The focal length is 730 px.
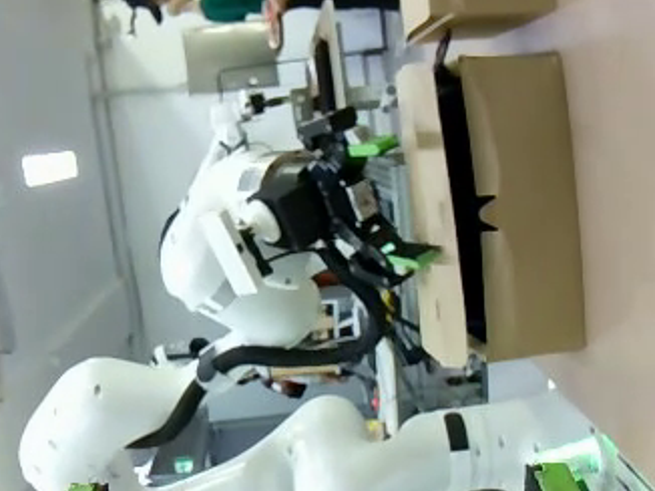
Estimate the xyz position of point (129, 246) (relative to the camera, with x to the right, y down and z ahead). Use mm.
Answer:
(-1551, -3, 5606)

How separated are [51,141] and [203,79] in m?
1.50

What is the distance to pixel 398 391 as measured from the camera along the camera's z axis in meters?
2.45

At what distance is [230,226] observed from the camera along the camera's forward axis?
622mm

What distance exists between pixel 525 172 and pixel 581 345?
0.493ft

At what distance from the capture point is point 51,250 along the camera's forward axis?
4.19m

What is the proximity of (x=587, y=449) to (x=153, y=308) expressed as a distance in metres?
5.13

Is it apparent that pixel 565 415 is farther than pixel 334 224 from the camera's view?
Yes

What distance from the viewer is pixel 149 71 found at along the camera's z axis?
5.53 m

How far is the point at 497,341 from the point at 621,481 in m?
0.39

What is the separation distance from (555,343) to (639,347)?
102mm

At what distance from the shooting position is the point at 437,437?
0.87 meters

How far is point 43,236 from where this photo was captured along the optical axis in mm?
4088

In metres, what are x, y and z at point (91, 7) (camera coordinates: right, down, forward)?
(-1.824, -1.906, 5.362)

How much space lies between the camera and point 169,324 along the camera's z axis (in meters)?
5.70

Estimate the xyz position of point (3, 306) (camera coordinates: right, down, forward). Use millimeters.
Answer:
(-1584, 284, 3326)

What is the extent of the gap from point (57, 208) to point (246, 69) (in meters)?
1.94

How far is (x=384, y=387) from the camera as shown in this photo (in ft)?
8.47

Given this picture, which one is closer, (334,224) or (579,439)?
(334,224)

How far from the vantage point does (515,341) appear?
0.57 metres
